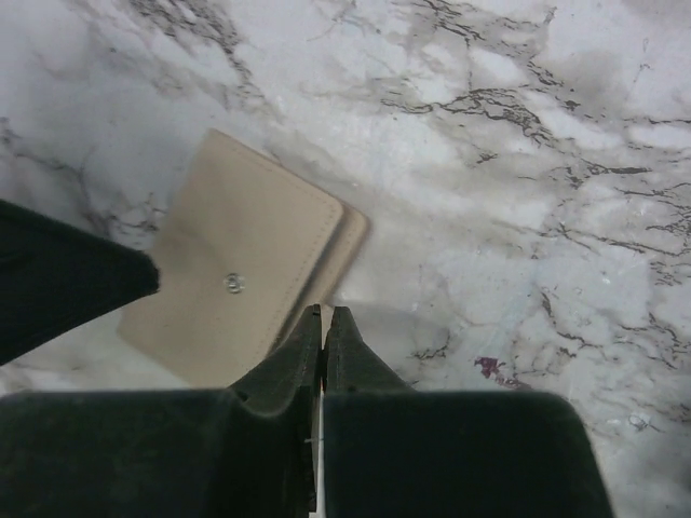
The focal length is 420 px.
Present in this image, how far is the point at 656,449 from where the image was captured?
0.548 ft

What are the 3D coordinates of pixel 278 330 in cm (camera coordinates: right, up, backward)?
(-2.9, -2.8, -17.5)

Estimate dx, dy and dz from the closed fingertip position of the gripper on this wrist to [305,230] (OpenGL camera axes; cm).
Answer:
(-1.2, 3.2, -2.0)

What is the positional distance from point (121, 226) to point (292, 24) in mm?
126

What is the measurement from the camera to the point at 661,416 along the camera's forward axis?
16.5 centimetres

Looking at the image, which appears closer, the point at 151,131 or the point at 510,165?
the point at 510,165

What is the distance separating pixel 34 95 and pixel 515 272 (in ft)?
0.810

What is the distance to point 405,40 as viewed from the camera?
0.170 m

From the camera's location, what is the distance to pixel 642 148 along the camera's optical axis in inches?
6.16

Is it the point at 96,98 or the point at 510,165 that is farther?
the point at 96,98

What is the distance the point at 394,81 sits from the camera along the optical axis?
173mm

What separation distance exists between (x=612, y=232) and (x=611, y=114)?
0.145ft

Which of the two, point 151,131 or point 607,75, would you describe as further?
point 151,131

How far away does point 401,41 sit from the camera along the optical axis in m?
0.171

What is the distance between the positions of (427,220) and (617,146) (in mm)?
76

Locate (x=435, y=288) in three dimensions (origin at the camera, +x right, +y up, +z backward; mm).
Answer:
(37, -11, -179)

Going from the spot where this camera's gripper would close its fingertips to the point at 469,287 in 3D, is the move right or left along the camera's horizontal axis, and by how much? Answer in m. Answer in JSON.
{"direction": "right", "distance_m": 0.056}

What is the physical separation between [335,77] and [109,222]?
13.2 cm

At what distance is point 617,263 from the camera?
0.534ft

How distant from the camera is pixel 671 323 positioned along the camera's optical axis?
0.528 feet

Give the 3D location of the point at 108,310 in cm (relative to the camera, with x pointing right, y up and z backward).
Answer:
(-7.3, -1.5, -12.8)

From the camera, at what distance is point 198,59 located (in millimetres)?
190

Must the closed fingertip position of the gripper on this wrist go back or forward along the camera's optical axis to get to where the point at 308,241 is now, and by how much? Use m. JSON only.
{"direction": "forward", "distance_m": 0.020}

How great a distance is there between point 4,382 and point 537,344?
28.3cm

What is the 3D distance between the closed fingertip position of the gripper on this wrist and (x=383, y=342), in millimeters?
46
